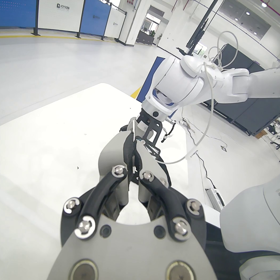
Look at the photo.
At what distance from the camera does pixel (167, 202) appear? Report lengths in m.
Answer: Approximately 0.073 meters.
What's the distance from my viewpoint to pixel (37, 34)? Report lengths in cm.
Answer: Approximately 241.8 centimeters.
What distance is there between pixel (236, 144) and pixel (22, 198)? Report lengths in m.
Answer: Approximately 3.777 meters.
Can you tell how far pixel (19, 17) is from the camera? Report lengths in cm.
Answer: Approximately 193.0 centimeters.
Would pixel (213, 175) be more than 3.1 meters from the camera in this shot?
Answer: Nope.
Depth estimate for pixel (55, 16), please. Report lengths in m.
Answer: Approximately 2.619 meters.
